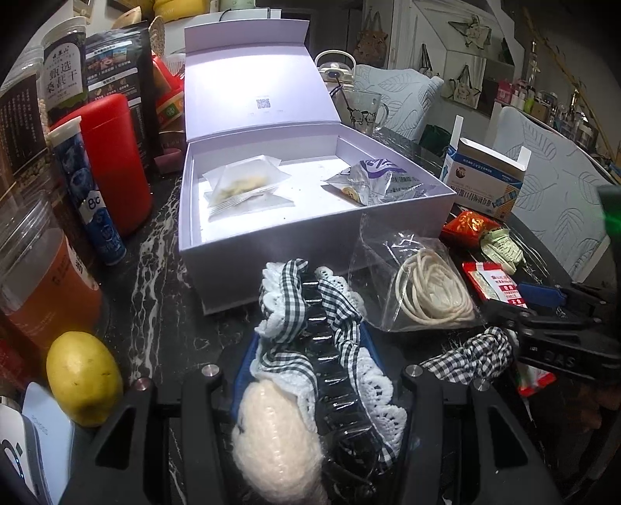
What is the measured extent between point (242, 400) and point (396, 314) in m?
0.100

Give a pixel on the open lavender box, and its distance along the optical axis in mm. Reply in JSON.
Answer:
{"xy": [271, 241], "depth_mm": 132}

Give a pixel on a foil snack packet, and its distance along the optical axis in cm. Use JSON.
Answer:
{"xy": [372, 182], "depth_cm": 20.9}

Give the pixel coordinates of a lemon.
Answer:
(84, 377)

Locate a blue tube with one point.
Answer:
[88, 195]

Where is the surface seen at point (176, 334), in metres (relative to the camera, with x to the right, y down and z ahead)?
(-0.090, 0.049, 0.139)

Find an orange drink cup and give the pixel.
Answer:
(39, 279)

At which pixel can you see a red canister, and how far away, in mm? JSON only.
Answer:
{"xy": [115, 162], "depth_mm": 157}

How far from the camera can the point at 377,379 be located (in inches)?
2.85

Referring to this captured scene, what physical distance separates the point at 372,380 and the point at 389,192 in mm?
151

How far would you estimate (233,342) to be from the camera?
0.140 meters

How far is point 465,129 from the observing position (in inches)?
61.92

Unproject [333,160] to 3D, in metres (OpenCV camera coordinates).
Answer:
(0.036, -0.153, 0.334)

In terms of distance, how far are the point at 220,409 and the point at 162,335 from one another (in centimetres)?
10.5

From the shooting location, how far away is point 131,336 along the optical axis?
0.431ft

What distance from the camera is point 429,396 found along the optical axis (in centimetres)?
6.0

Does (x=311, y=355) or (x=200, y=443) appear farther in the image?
(x=311, y=355)

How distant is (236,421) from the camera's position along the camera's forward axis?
0.061m

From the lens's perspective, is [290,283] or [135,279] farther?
[135,279]

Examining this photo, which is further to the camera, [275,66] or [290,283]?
[275,66]

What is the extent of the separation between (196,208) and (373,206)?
172 mm

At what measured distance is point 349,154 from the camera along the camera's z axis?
316 mm

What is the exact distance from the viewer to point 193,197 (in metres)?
0.219
